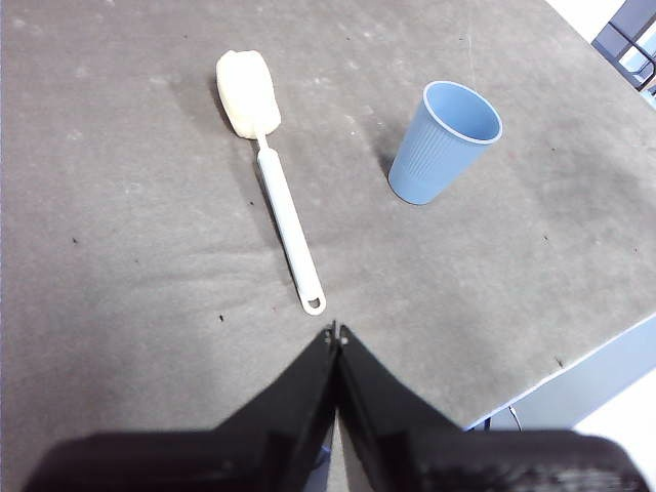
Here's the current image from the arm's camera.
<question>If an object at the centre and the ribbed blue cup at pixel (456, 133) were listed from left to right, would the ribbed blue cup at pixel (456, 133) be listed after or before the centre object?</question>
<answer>after</answer>
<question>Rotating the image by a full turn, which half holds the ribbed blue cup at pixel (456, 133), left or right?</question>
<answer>right</answer>
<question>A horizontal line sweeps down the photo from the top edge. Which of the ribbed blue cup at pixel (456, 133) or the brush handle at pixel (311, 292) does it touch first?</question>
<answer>the ribbed blue cup</answer>
